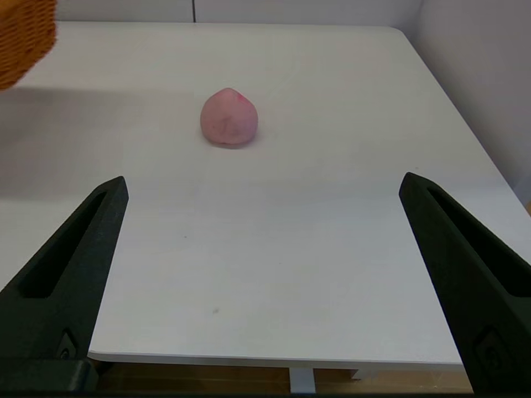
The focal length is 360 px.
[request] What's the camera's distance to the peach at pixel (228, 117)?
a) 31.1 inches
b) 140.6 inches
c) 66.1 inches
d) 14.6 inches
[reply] d
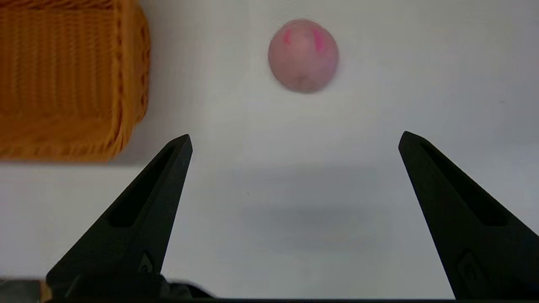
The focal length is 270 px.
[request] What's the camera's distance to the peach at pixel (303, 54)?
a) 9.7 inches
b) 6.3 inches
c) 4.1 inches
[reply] a
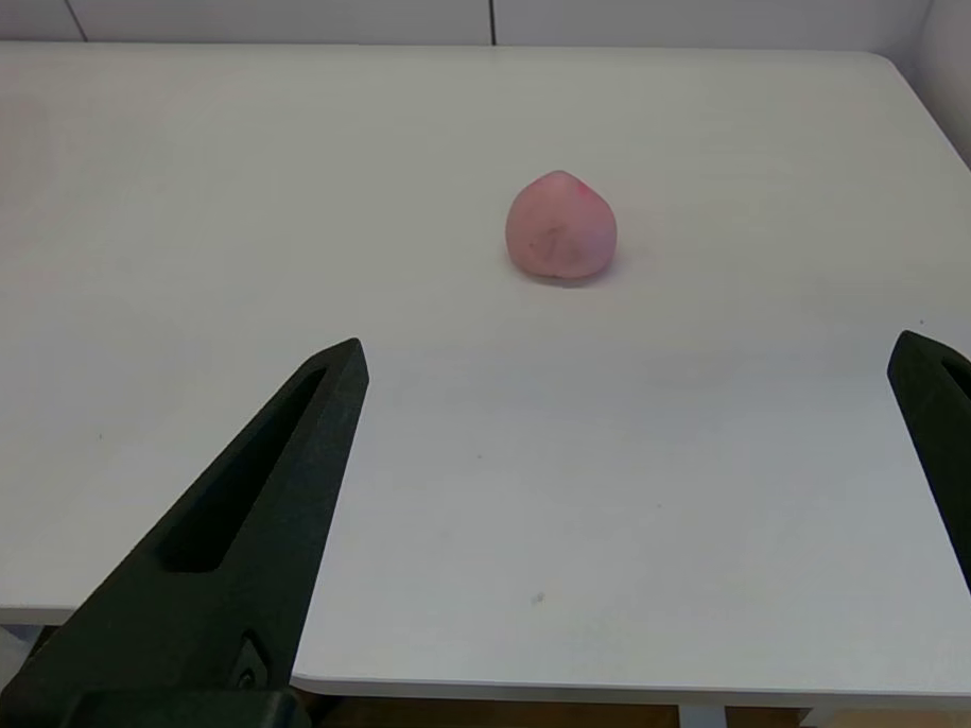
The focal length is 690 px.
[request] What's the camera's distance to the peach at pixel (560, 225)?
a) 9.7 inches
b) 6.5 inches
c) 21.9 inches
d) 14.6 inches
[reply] d
